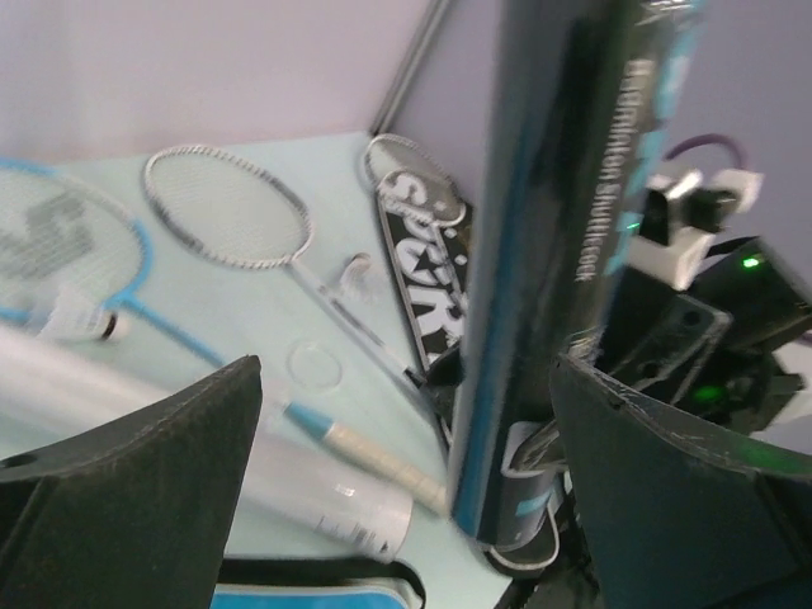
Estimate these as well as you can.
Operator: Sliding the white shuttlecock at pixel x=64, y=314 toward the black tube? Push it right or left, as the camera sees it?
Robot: right
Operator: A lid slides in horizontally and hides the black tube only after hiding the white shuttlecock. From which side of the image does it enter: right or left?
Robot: left
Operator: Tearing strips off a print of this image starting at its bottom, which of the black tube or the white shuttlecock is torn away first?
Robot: the white shuttlecock
